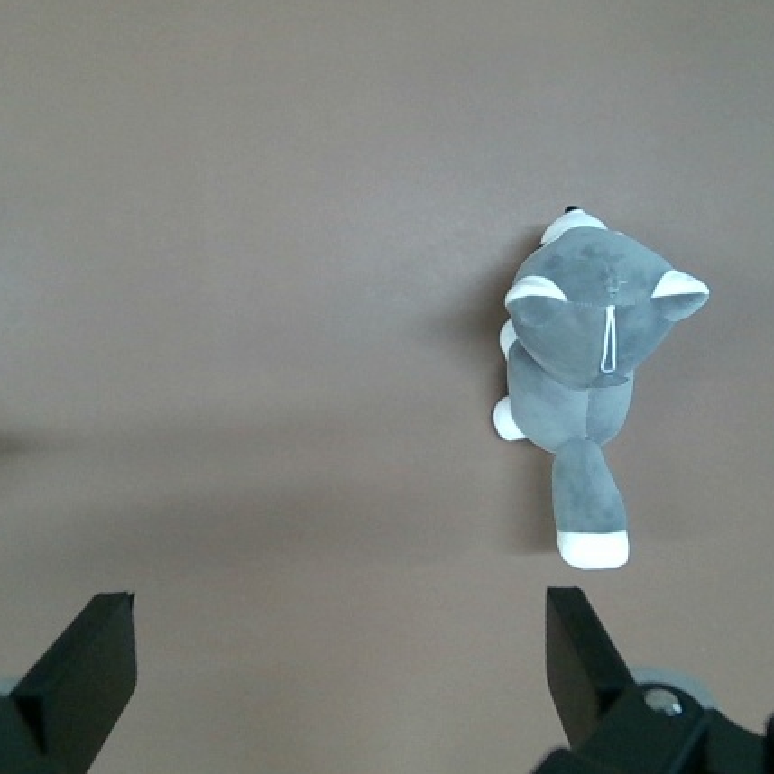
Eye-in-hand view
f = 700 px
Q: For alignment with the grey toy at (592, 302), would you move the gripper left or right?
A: right
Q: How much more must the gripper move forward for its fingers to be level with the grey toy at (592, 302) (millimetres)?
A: 313
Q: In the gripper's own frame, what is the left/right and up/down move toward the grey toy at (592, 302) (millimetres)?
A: right: 152 and up: 53
